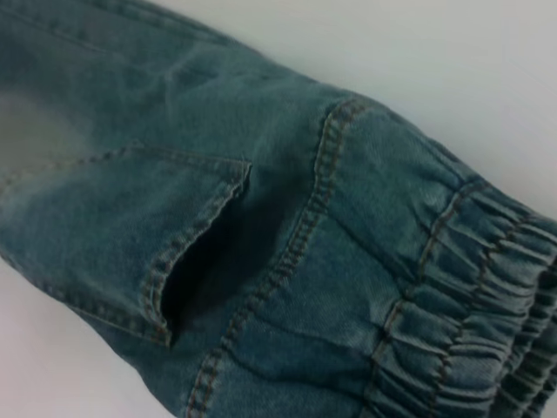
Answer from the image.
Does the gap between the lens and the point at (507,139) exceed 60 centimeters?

no

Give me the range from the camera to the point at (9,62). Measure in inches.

about 14.1 inches

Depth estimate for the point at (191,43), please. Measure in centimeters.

about 32.2 centimeters

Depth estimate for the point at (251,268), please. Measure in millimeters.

about 257 millimeters

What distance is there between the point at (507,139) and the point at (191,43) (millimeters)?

about 189 millimeters

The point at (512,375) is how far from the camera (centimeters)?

about 22.7 centimeters

